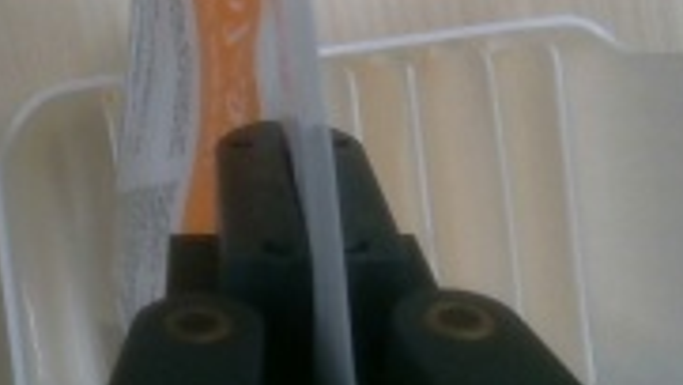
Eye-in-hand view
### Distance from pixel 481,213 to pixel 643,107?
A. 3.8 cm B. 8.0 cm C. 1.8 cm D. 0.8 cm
B. 8.0 cm

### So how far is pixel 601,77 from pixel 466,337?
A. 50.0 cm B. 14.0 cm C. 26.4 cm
C. 26.4 cm

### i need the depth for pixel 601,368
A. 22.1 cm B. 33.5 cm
B. 33.5 cm

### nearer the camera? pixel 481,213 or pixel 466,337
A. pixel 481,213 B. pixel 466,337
B. pixel 466,337

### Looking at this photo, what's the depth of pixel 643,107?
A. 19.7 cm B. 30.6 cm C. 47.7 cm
B. 30.6 cm

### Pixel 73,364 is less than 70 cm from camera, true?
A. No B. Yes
B. Yes

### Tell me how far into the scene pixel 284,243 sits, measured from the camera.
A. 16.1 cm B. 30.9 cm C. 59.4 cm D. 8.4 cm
D. 8.4 cm

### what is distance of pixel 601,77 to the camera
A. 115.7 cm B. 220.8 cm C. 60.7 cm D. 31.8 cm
D. 31.8 cm

